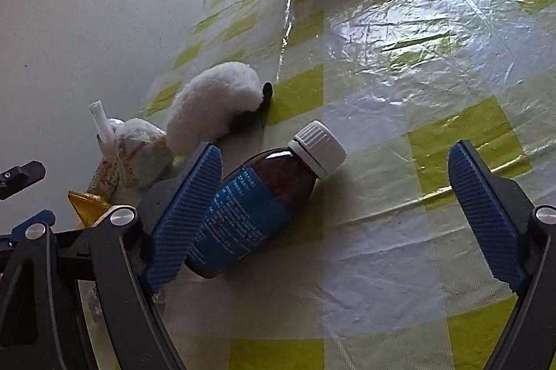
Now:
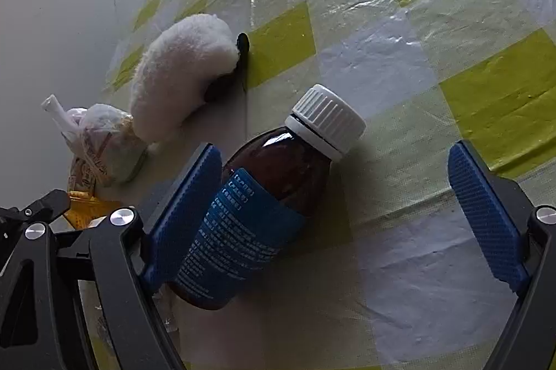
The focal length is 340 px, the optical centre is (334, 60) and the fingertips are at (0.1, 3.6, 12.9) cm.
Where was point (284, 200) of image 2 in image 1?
[276, 197]
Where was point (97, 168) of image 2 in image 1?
[125, 169]
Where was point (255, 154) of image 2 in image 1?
[260, 162]
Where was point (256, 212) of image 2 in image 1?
[254, 200]
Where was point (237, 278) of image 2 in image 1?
[228, 251]
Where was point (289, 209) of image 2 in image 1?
[280, 204]
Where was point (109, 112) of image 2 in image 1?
[146, 126]
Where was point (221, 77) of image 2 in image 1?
[246, 113]
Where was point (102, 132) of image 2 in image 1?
[137, 140]
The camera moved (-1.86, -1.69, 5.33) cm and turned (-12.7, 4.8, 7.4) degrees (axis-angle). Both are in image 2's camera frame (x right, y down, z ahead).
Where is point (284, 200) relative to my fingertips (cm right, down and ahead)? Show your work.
Same point in image 1: (276, 197)
Lens distortion: small
With the camera's turn undone = (276, 197) rotated by (12.7, -4.8, -7.4) degrees = (264, 125)
Disparity in y = 125 − 200 = -75 px
Pixels from centre = 125 − 60 = 65 px
Depth = (focal length × move down − pixels from centre × move ahead) / disparity = (340 × (-1.69) − 65 × 5.33) / (-75) = (-574.6 − 346.45) / (-75) = -921.05 / (-75) = 12.3 cm
Right of the camera ≈ -1.9 cm
Down from the camera ≈ 5.4 cm
Offset = (right, down, depth) − fingertips = (-1.9, 5.4, 12.3) − (0.1, 3.6, 12.9) = (-2.0, 1.8, -0.6) cm
Is that point where the fingertips would close? maybe
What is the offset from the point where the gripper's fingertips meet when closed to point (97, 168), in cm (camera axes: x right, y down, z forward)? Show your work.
Same point in image 1: (125, 169)
Lens distortion: too large to triangulate
Depth by eye ≈ 21.7 cm
Right of the camera ≈ -19.3 cm
Down from the camera ≈ 8.8 cm
Offset = (right, down, depth) − fingertips = (-19.3, 8.8, 21.7) − (0.1, 3.6, 12.9) = (-19.4, 5.2, 8.8) cm
Is that point where the fingertips would close? no
